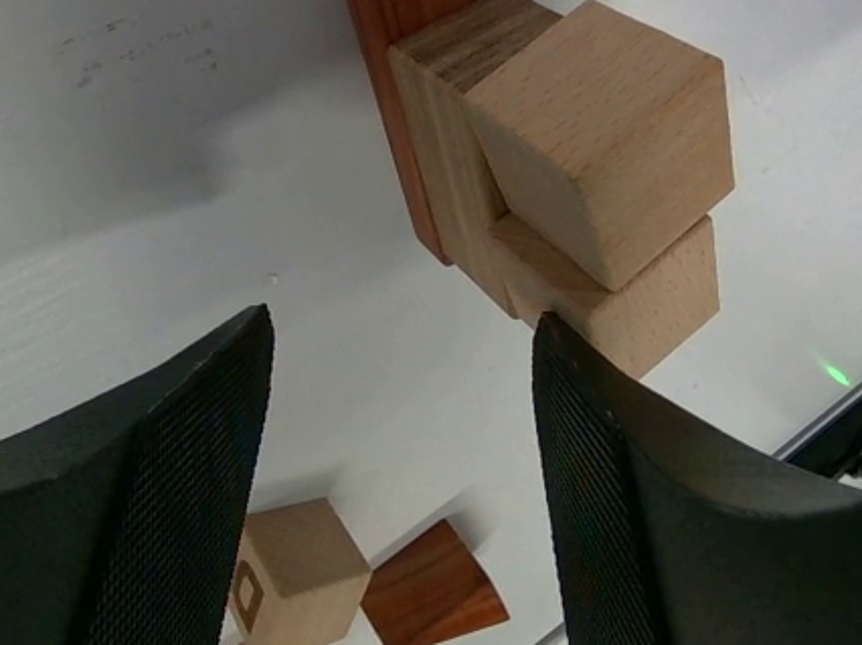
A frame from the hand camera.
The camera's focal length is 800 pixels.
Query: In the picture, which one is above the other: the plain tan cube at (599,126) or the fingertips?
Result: The plain tan cube at (599,126)
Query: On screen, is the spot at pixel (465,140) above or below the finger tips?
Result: Above
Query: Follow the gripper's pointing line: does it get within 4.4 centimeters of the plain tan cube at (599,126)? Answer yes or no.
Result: No
